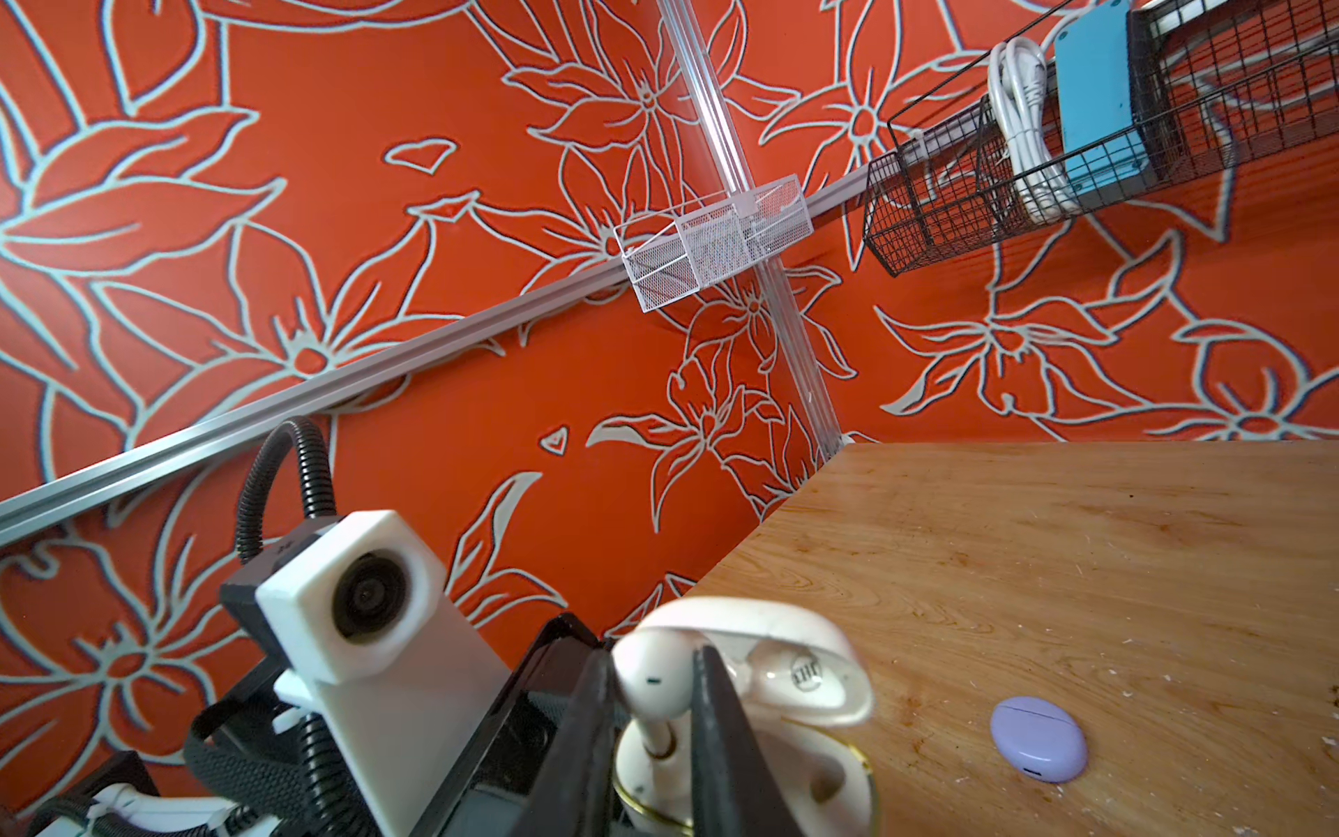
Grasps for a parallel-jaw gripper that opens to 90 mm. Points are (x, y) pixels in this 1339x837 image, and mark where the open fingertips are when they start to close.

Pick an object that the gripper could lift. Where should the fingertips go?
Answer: [[978, 745], [1110, 751]]

